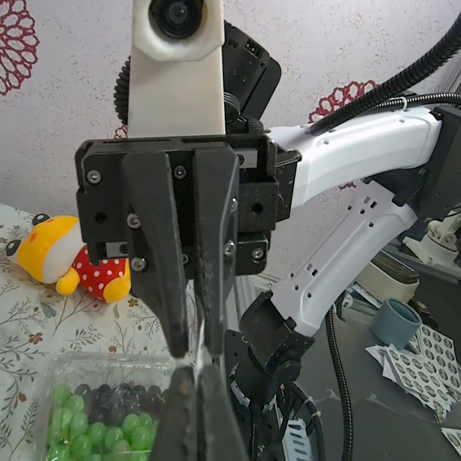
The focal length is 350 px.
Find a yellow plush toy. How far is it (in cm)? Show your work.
Position in the image: (52, 256)
Edges: (32, 230), (122, 298)
Apparent size = √((122 − 32)² + (298 − 230)²) = 113 px
Real size ≈ 17.0 cm
Distance from the camera = focal length × real size / apparent size = 350 × 17.0 / 113 = 52.7 cm
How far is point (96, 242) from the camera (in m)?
0.175
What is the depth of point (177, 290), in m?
0.115
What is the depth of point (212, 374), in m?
0.084
